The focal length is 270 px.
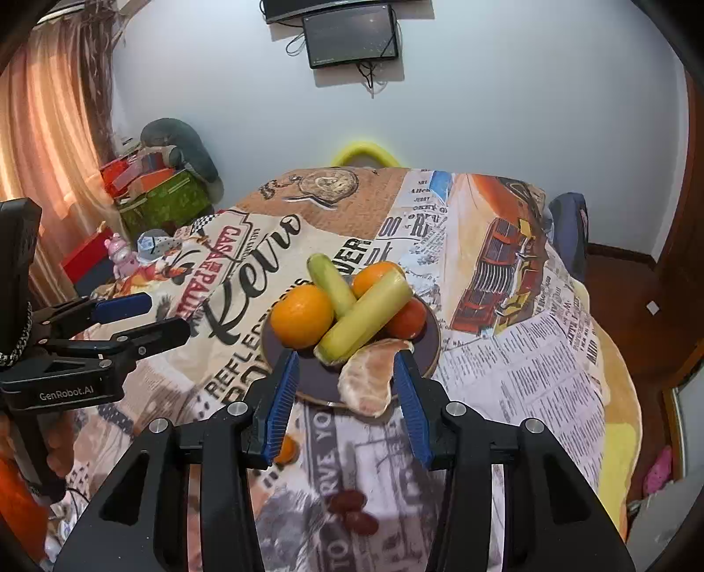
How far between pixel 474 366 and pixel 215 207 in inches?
70.96

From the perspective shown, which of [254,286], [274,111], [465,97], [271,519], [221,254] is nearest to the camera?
[271,519]

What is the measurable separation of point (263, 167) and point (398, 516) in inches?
61.86

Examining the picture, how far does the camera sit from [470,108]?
3.027ft

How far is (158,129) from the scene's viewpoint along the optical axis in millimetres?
1101

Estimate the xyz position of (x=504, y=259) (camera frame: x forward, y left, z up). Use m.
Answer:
(0.353, -0.239, 0.048)

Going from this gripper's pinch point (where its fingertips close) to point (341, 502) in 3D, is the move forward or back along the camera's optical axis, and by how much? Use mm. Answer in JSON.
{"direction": "forward", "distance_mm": 31}

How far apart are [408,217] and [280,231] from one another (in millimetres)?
225

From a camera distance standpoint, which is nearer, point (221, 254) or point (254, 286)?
point (254, 286)

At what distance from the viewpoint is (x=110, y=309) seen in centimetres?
15.6

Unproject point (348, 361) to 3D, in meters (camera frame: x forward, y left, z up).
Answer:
(0.242, -0.004, -0.064)

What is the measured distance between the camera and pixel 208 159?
129.8cm

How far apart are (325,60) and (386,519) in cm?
137.5

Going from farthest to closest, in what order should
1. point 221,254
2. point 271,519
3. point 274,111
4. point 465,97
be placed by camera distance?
point 274,111, point 465,97, point 221,254, point 271,519

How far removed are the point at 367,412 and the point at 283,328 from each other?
4.53 inches

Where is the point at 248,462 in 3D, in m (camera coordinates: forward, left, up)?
(0.061, 0.026, -0.047)

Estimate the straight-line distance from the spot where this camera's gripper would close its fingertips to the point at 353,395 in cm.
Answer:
9.1

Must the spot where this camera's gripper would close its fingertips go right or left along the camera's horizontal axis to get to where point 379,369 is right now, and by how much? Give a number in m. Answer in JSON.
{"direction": "right", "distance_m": 0.030}

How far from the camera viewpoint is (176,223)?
128.1 centimetres

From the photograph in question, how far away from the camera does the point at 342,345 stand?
0.824 ft

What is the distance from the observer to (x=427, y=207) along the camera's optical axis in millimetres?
462

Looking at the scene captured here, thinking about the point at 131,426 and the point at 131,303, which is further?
the point at 131,426

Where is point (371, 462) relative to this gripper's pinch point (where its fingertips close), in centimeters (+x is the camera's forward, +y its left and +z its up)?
(6.6, -2.2, -10.7)

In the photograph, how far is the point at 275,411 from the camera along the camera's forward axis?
0.08 metres

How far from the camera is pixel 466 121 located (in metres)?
0.97

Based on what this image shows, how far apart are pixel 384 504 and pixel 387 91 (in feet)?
4.43
